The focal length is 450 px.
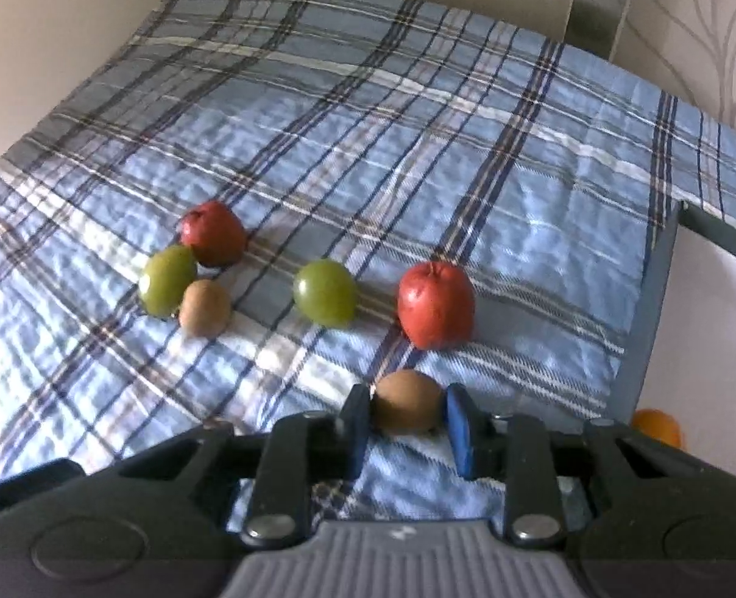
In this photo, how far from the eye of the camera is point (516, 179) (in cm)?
24.6

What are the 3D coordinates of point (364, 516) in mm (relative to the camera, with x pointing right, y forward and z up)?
(-2, 144, -75)

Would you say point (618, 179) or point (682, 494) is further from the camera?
point (618, 179)

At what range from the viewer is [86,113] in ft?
1.02

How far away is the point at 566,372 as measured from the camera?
0.574 feet

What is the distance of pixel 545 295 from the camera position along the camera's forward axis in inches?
7.78

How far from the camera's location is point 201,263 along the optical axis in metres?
0.20

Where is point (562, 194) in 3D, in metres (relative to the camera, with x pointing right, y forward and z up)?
(0.111, 0.239, 0.060)

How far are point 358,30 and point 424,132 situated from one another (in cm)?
15.1

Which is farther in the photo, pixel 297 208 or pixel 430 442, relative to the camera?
pixel 297 208

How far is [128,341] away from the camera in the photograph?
18.8 cm

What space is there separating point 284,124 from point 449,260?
0.15 metres

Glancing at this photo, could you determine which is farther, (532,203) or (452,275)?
(532,203)

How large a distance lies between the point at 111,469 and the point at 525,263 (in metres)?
0.19

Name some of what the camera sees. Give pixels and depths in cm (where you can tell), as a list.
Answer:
- brown kiwi (407, 408): 13.5 cm
- grey box (642, 302)
- plaid-covered table (459, 155): 25.7 cm
- red apple (436, 305): 16.5 cm
- green fruit (325, 292): 17.9 cm

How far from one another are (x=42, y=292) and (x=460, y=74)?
321 millimetres

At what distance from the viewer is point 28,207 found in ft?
0.81

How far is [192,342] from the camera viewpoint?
0.619 ft
